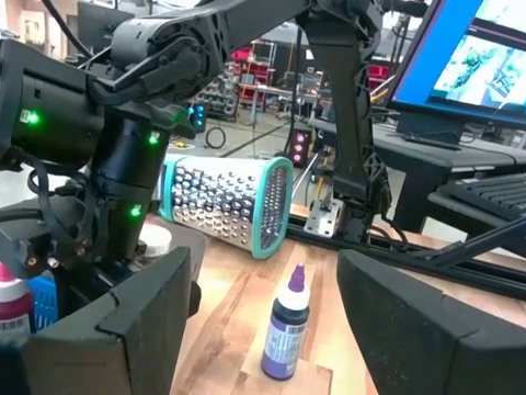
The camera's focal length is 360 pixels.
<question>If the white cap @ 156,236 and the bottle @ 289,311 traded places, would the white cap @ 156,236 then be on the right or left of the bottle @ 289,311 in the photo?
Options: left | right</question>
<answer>right</answer>
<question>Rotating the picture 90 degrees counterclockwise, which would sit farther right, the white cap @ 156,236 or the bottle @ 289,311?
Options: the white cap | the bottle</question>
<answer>the bottle</answer>
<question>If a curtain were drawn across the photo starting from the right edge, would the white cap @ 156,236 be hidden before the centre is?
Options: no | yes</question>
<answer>no</answer>
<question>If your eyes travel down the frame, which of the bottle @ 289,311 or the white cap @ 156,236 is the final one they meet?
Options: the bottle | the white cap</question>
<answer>the bottle</answer>
